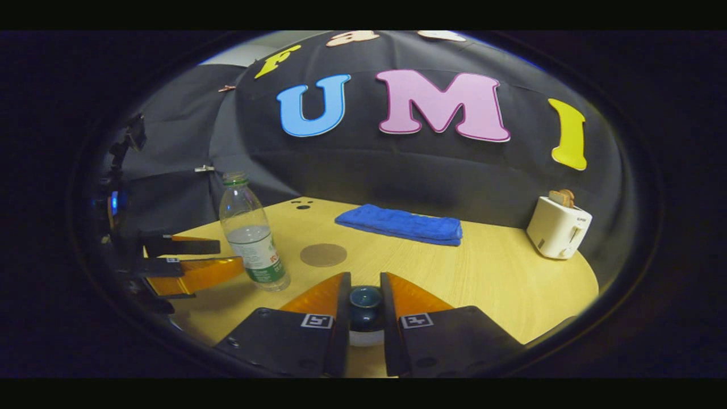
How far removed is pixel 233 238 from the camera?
0.632 ft

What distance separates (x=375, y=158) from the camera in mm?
585

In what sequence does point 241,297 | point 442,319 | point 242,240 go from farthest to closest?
point 241,297 → point 242,240 → point 442,319

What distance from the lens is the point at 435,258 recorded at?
36.5cm

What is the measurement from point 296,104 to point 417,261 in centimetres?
77.4

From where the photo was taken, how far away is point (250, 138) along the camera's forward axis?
0.789m

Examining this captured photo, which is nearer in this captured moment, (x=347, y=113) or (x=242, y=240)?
(x=242, y=240)

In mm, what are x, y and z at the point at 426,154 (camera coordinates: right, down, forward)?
(190, -188, 509)

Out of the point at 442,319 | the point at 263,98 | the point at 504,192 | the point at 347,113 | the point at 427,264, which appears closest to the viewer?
the point at 442,319

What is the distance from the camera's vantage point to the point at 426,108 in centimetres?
43.8

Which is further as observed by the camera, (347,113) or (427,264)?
(347,113)

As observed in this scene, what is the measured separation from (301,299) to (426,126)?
0.553 metres

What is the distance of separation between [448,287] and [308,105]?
0.789 m

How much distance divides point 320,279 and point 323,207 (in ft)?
1.423

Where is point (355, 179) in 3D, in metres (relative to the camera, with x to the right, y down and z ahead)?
(-0.032, -0.122, 0.655)

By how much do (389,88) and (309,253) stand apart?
1.917 ft

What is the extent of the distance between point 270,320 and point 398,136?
0.574 m

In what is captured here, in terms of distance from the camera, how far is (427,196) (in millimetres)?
571

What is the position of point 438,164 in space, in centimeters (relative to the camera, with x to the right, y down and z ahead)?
(22.6, -15.5, 50.6)

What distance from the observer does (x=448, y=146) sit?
466 millimetres

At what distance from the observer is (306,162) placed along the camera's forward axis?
710mm

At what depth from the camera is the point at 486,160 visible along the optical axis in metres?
0.431
